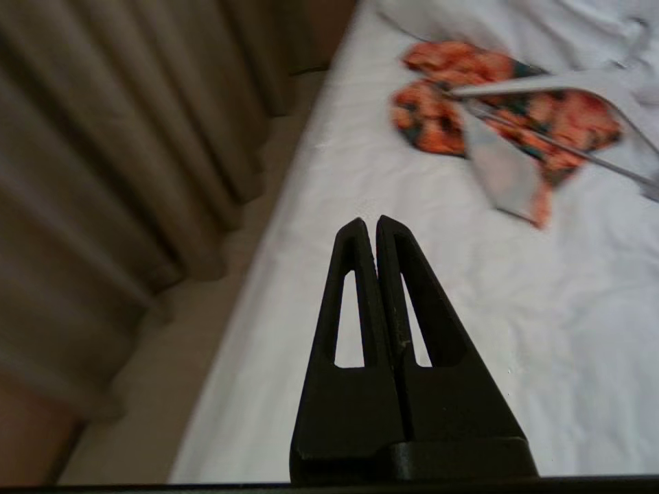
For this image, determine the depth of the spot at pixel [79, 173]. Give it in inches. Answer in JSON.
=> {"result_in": 47.3}
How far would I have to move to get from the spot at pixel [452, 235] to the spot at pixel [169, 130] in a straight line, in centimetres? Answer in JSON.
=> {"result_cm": 97.1}
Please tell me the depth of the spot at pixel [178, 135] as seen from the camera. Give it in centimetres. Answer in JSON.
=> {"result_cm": 134.9}
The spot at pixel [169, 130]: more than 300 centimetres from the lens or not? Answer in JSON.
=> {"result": false}
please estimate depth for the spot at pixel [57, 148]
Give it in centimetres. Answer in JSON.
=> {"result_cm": 113.6}
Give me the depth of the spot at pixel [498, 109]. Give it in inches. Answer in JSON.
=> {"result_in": 32.1}
